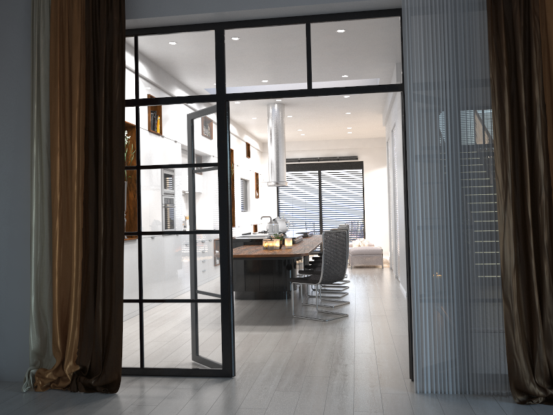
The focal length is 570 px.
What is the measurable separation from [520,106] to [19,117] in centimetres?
361

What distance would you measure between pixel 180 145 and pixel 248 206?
10.7 m

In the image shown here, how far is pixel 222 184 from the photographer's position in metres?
4.35

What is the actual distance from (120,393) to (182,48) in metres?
2.59

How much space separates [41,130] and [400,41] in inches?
108

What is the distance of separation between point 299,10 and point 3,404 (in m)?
3.41

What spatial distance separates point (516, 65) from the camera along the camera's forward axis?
3.73 metres

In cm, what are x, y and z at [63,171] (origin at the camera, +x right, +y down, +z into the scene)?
(-159, -26, 424)

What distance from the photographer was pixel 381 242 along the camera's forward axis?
1654 cm

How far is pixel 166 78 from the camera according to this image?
4433 mm

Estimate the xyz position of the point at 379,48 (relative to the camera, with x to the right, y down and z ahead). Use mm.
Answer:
(760, -1170, 4209)

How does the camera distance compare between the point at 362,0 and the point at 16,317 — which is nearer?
the point at 362,0

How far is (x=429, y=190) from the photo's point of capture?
3.91 meters

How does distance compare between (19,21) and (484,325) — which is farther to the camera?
(19,21)

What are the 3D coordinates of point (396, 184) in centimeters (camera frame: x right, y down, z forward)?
(211, -41, 1016)

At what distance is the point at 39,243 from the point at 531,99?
11.8ft

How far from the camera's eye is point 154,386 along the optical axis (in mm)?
4144

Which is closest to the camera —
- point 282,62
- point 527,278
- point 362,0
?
point 527,278

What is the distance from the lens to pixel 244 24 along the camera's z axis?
434cm

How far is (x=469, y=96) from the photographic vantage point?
3.85m

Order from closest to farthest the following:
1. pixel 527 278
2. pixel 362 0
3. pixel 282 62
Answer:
pixel 527 278 < pixel 362 0 < pixel 282 62

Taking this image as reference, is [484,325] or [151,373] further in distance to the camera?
[151,373]

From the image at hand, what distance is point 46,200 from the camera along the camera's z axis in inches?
167
